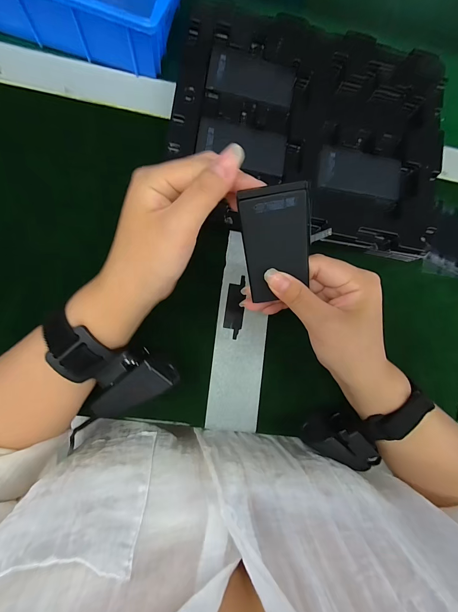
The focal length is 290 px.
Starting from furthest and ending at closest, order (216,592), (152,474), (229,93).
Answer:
(229,93), (152,474), (216,592)

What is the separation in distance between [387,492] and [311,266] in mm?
204

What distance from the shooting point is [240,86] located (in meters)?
0.29

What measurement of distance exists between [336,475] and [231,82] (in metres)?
0.37

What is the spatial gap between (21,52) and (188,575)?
1.523 feet

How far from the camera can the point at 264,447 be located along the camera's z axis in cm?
26.4

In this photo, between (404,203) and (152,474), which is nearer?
(152,474)

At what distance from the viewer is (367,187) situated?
29.2cm

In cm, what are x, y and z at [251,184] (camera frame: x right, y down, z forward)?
(1.5, -7.9, 18.5)

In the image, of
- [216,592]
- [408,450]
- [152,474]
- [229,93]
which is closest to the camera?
[216,592]

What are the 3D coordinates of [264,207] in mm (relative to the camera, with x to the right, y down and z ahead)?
(23, -64, 186)

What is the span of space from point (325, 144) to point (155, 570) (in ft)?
1.19

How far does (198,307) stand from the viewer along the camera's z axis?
282 millimetres

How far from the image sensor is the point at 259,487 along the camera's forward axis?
216mm

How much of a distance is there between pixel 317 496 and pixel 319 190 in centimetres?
26.6

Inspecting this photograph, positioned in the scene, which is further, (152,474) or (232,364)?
(232,364)

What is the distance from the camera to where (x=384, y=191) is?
29.5 cm

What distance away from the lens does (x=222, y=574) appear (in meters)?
0.17

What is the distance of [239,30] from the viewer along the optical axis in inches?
11.34

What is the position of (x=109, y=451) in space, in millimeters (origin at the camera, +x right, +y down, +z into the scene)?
(-94, 114, 228)

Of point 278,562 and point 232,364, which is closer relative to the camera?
point 278,562

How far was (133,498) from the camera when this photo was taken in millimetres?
194

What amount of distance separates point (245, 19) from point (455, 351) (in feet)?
1.36
